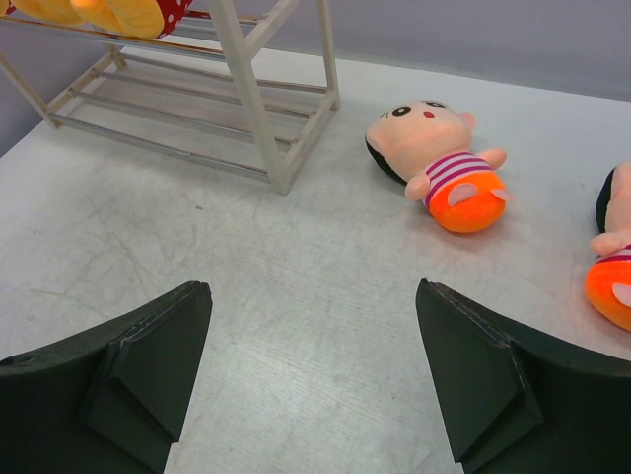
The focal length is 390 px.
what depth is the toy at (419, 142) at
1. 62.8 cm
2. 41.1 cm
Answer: 2.
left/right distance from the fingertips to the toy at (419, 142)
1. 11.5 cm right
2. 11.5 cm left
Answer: 1.
